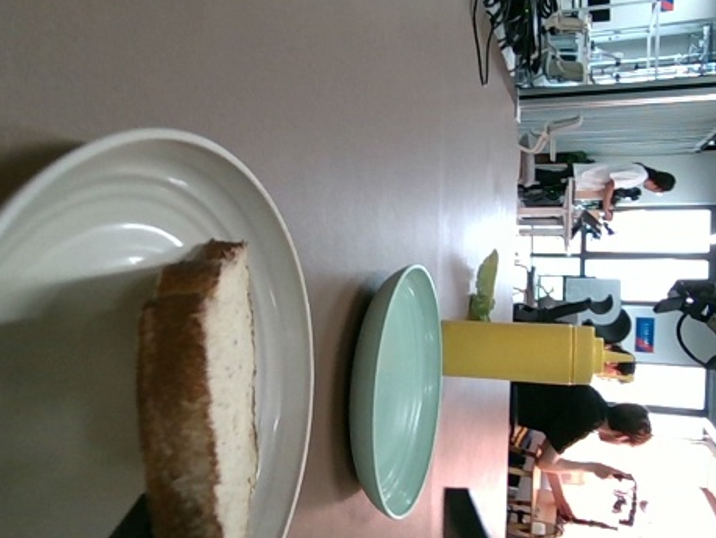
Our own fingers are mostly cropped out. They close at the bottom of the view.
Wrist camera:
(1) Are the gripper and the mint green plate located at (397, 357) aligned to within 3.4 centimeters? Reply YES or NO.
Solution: NO
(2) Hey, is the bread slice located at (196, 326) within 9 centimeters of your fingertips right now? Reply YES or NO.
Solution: YES
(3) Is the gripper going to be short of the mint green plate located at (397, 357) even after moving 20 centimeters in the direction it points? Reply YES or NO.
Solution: YES
